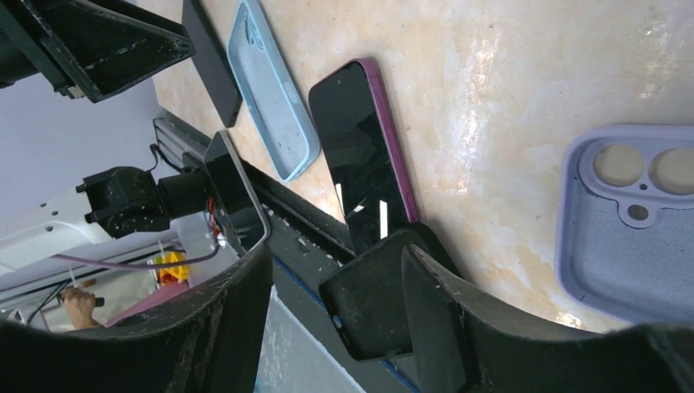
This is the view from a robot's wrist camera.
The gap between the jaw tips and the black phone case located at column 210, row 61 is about 34 cm.
